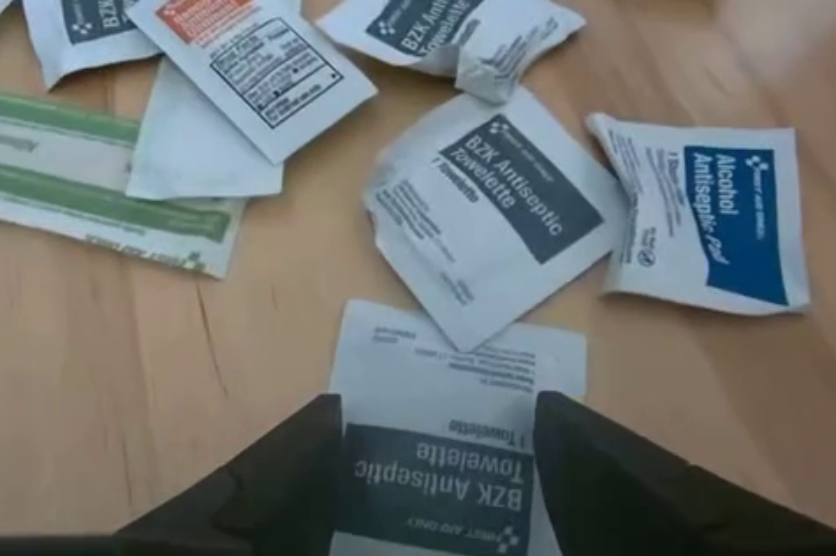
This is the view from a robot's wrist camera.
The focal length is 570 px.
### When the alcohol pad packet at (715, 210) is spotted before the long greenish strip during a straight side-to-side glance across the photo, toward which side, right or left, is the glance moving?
left

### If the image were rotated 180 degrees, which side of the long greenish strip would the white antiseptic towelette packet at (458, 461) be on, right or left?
left

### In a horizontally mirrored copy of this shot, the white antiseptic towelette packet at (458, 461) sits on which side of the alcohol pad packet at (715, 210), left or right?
right

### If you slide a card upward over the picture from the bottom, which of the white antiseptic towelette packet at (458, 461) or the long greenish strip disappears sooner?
the white antiseptic towelette packet

